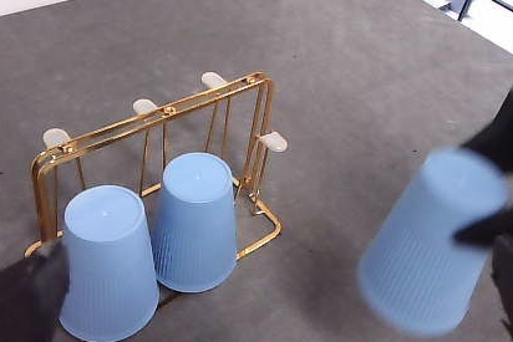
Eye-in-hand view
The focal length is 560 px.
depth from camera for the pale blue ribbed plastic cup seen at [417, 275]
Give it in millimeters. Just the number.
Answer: 406
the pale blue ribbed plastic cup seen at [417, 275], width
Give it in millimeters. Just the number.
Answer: 74
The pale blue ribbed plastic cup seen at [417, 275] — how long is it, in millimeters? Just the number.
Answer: 144
